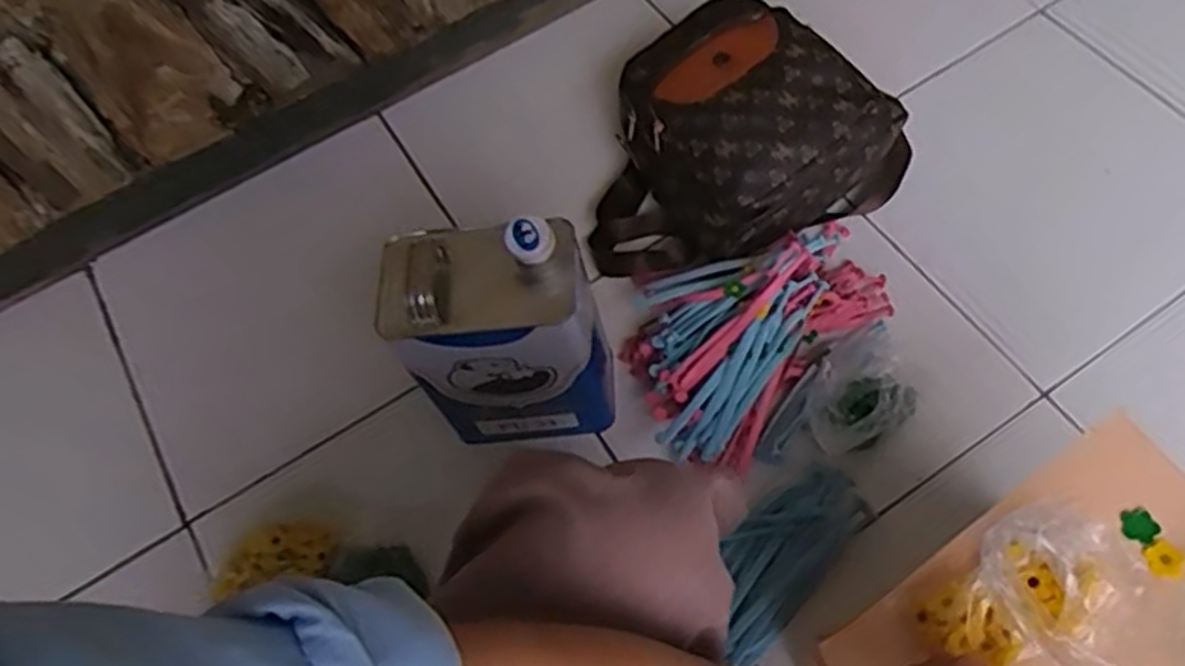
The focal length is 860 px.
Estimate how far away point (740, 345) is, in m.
0.848
